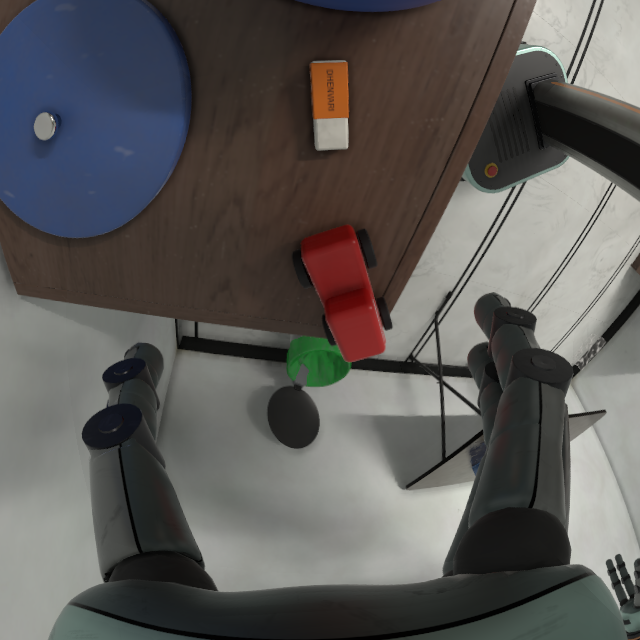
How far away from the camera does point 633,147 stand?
0.369m

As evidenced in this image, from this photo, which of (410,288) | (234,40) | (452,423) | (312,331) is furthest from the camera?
(452,423)

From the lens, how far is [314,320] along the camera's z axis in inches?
12.63

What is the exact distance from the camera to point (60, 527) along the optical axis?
331mm

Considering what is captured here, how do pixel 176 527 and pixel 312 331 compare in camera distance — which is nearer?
pixel 176 527

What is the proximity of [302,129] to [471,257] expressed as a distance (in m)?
1.350

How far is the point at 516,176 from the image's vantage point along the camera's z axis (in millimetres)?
814

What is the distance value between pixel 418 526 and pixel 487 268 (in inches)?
47.71

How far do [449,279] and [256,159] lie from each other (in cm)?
138.0

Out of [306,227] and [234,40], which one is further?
[306,227]

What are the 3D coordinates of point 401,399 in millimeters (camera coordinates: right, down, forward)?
(428, 418, 1627)

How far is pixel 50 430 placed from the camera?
35.0cm

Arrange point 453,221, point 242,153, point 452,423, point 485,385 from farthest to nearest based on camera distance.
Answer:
1. point 452,423
2. point 453,221
3. point 242,153
4. point 485,385

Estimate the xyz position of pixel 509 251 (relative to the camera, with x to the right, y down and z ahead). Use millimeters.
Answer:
(896, -324, 1324)

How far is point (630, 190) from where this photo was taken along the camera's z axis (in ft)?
1.463

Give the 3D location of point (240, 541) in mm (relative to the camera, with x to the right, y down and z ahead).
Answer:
(-283, 789, 940)

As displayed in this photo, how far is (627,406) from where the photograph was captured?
1598mm

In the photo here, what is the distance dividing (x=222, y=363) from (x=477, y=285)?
4.263 ft

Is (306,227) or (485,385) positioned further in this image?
(306,227)

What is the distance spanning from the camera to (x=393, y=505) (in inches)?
46.75

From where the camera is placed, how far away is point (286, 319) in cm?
31.6

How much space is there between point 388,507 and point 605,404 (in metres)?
2.093

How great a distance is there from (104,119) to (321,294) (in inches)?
8.14
